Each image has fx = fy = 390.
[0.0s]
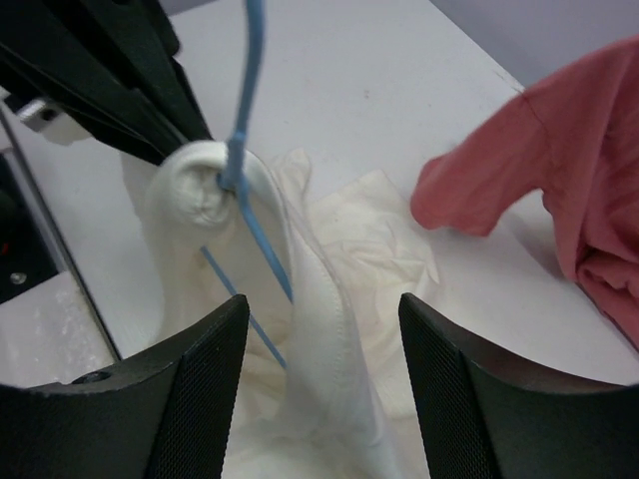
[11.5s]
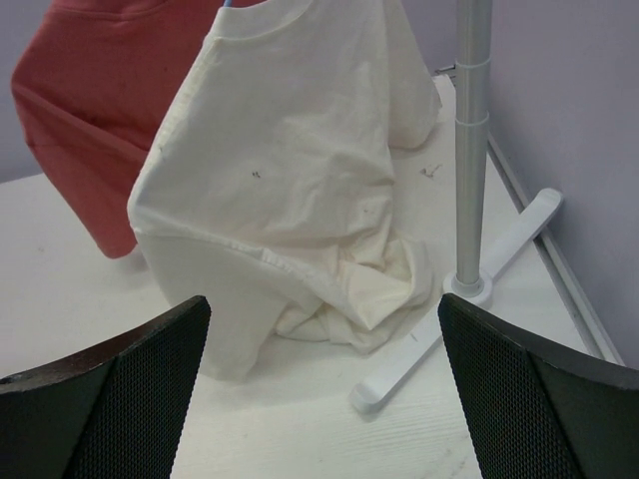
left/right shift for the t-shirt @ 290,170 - 4 cm left
